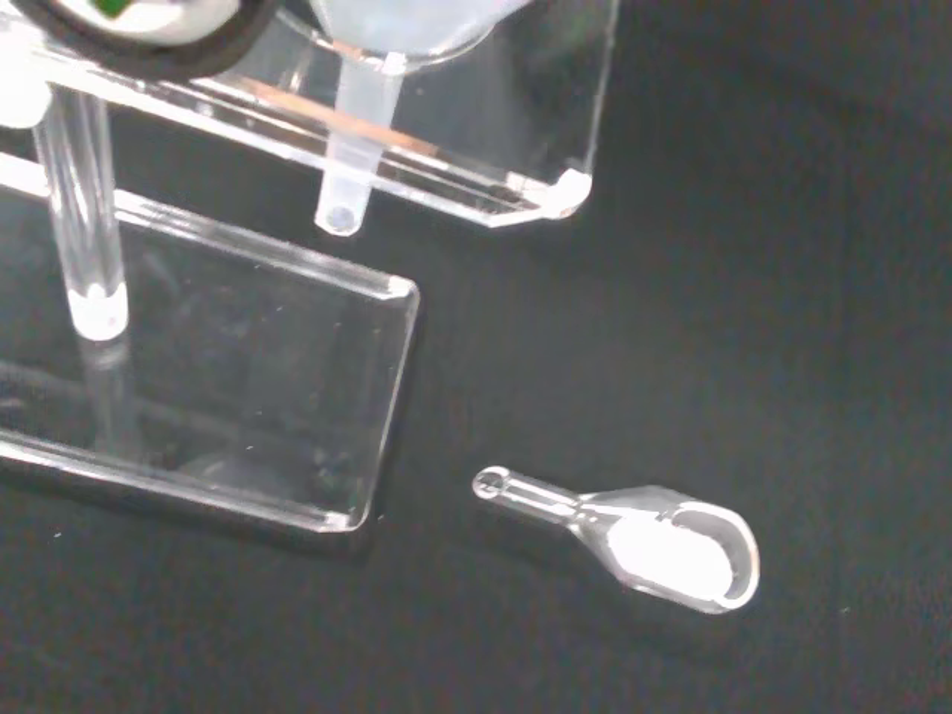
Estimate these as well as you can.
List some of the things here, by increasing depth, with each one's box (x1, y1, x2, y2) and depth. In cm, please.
black round ring: [12, 0, 280, 80], 12.5 cm
clear glass tube: [34, 89, 128, 341], 20.9 cm
clear glass tube: [473, 467, 760, 614], 32.9 cm

